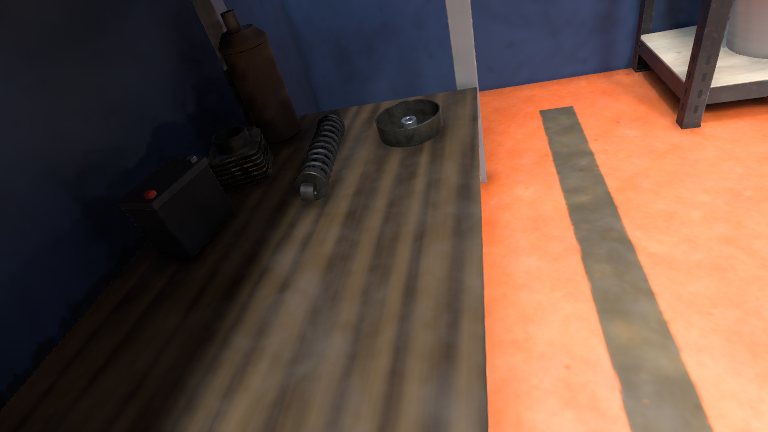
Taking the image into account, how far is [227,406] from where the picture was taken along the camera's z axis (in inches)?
15.67

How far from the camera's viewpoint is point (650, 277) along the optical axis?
26.86 inches

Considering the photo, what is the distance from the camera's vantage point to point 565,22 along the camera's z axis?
1.223 metres

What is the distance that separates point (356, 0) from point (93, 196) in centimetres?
97.6

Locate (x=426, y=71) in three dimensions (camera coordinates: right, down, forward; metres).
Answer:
(0.145, -0.491, 1.384)

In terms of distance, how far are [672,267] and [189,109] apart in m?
0.971

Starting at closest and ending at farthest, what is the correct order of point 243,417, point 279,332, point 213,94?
point 243,417
point 279,332
point 213,94

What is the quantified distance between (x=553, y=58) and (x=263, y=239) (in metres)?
1.131

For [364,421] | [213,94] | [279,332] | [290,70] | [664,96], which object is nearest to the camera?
[364,421]

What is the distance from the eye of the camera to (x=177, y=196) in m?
0.574

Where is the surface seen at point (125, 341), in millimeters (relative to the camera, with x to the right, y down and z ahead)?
(-318, 155, 501)

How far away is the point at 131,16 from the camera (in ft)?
2.433

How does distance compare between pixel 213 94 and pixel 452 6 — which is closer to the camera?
pixel 452 6

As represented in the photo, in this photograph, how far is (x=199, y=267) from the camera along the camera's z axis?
583 mm

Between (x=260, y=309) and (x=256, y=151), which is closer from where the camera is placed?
(x=260, y=309)

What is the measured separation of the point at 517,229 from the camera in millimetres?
843

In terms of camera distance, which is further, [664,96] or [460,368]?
[664,96]

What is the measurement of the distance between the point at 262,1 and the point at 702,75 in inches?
44.90

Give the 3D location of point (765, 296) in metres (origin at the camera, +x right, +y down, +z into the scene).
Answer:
(0.573, 0.121, 0.611)

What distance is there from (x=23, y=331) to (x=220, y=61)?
24.48 inches

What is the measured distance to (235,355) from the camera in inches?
17.50

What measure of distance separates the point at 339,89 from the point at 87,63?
0.907 m

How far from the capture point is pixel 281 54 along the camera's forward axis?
127.8 cm
